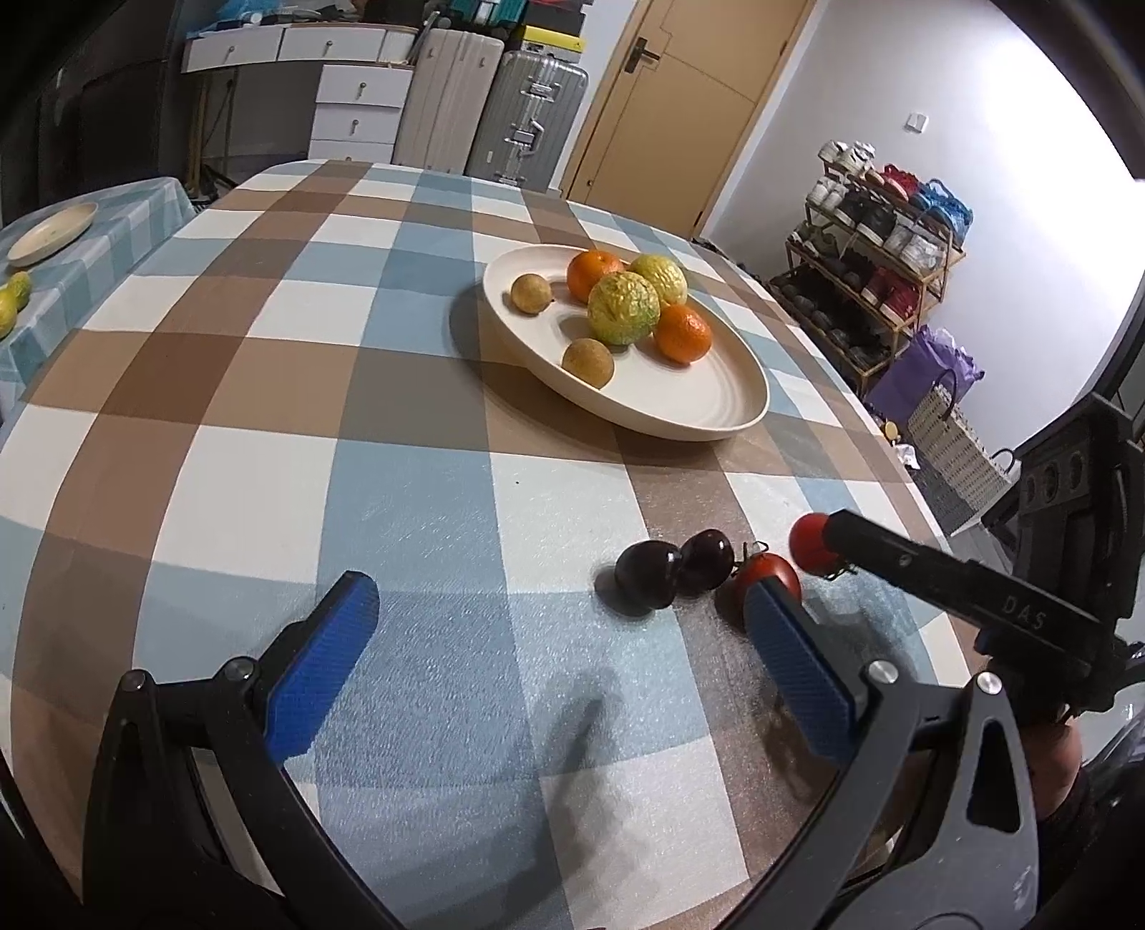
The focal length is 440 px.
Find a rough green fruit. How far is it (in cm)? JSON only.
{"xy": [622, 302], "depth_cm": 24.9}
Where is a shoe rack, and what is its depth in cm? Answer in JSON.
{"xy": [860, 240], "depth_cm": 131.9}
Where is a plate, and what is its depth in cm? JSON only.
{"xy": [717, 395], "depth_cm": 28.7}
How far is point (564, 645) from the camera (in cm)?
14.1
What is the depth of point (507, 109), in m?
1.292
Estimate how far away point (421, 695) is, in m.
0.113
